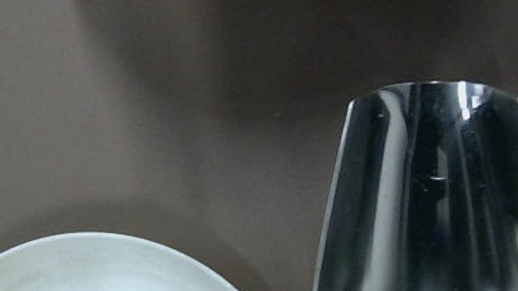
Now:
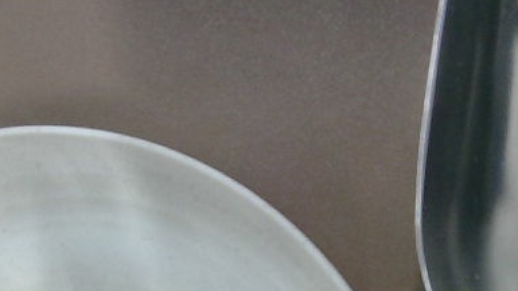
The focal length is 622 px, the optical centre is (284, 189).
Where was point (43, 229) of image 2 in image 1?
[97, 287]
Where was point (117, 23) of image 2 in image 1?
[147, 158]
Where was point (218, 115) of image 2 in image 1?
[209, 220]
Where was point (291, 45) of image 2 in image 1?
[256, 179]
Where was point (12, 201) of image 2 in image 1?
[79, 270]
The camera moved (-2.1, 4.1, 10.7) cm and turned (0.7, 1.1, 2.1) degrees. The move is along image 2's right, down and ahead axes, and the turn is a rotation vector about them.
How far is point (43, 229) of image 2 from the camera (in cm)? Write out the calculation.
Match in image 1: (97, 287)
Lens distortion: small
Corrected for the turn = (97, 287) rotated by (-0.7, -1.1, -2.1) degrees = (87, 302)
Disparity in y = 302 − 229 = 73 px
Pixels from centre = 302 − 189 = 113 px
Depth = (focal length × move down − pixels from centre × move ahead) ÷ disparity = (622 × 4.1 − 113 × 10.7) ÷ 73 = (2550.2 − 1209.1) ÷ 73 = 1341.1 ÷ 73 = 18.4 cm
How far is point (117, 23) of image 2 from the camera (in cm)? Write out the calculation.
Match in image 1: (147, 158)
Lens distortion: small
Corrected for the turn = (147, 158) rotated by (-0.7, -1.1, -2.1) degrees = (134, 171)
Disparity in y = 171 − 23 = 148 px
Pixels from centre = 171 − 189 = -18 px
Depth = (focal length × move down − pixels from centre × move ahead) ÷ disparity = (622 × 4.1 − (-18) × 10.7) ÷ 148 = (2550.2 − (-192.6)) ÷ 148 = 2742.8 ÷ 148 = 18.5 cm
